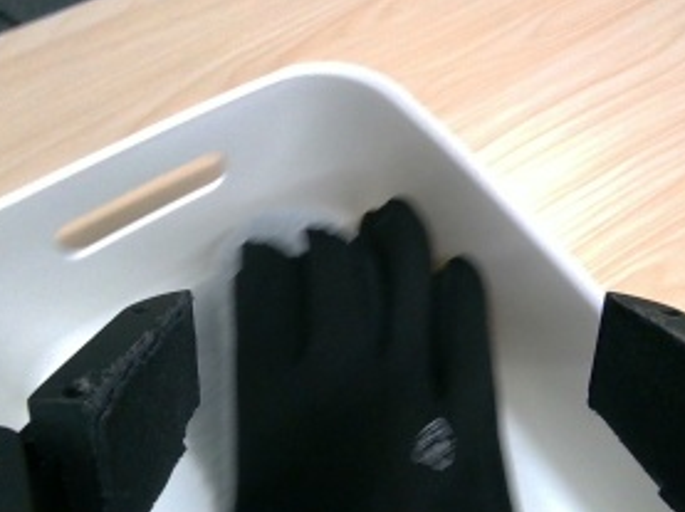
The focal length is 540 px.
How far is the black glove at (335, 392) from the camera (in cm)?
21.8
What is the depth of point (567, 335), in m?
0.189
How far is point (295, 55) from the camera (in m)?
0.336
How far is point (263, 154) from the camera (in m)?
0.228
